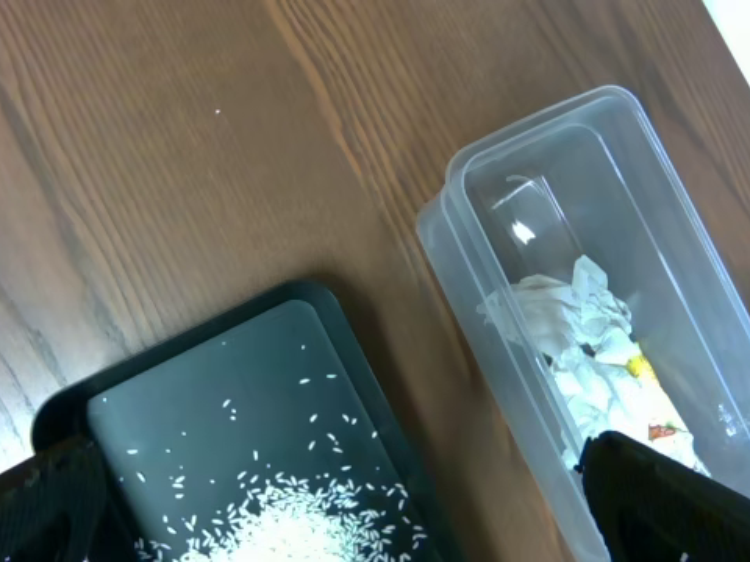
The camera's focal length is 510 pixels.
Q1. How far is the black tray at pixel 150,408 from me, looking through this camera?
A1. Close to 12.6 inches.

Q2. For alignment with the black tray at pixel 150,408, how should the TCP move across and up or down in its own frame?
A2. It's 4.7 inches left and 5.6 inches down.

